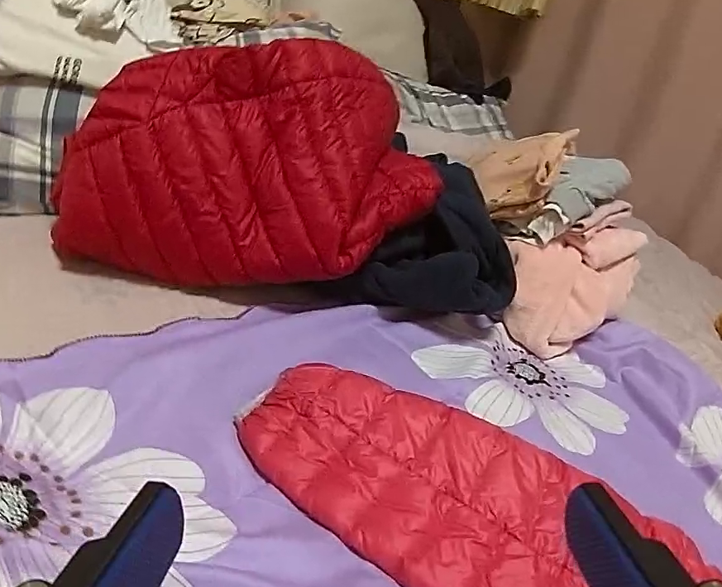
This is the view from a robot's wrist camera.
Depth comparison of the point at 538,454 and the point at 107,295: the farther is the point at 107,295.
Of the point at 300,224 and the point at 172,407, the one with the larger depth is the point at 300,224.
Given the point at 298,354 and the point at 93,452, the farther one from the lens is the point at 298,354.
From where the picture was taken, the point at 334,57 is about 470mm away.
